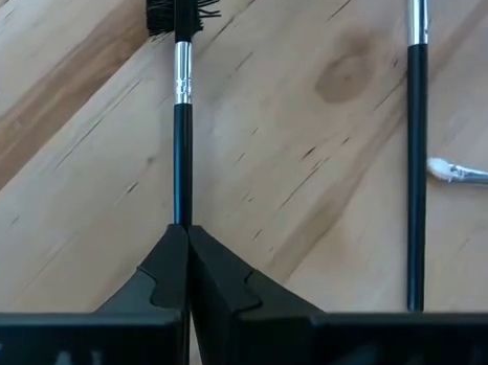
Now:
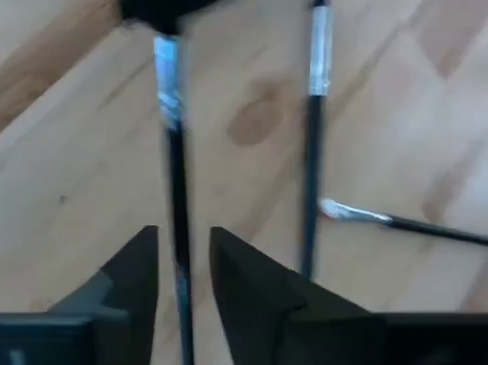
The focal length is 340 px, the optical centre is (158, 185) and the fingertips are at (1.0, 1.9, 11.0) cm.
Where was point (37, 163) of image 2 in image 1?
[125, 127]
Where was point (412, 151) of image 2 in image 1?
out of view
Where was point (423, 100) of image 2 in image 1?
out of view
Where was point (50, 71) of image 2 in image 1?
[134, 38]
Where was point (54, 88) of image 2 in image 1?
[139, 53]
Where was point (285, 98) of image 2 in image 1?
[378, 50]
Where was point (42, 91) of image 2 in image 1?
[128, 56]
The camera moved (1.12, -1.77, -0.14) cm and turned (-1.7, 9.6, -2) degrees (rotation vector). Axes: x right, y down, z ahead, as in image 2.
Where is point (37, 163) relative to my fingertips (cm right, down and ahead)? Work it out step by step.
In image 1: (125, 127)
Lens distortion: small
Corrected for the turn = (125, 127) rotated by (1.7, -9.6, 2) degrees = (68, 112)
Shift in y = 112 - 163 = -51 px
Pixels from centre = 112 - 185 = -73 px
Depth = (focal length * move down - pixels from centre * move ahead) / shift = (340 * (-1.77) - (-73) * (-0.14)) / (-51) = (-601.8 - 10.22) / (-51) = -612.02 / (-51) = 12.0 cm
Right of the camera = (x - centre x) * depth / focal length = (37 - 158) * 12.0 / 340 = -4.3 cm
Down from the camera = (y - centre y) * depth / focal length = (163 - 185) * 12.0 / 340 = -0.8 cm
Offset = (right, down, depth) - fingertips = (-4.3, -0.8, 12.0) - (1.0, 1.9, 11.0) = (-5.3, -2.7, 1.0) cm
Between the fingers? no
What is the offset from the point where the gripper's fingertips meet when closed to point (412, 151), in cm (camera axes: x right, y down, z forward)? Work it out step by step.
In image 1: out of view, so can't triangulate
Estimated depth ~ 17.0 cm
Right of the camera ~ 12.9 cm
Down from the camera ~ -1.7 cm
Offset = (right, down, depth) - fingertips = (12.9, -1.7, 17.0) - (1.0, 1.9, 11.0) = (11.9, -3.6, 6.0) cm
Between the fingers? no
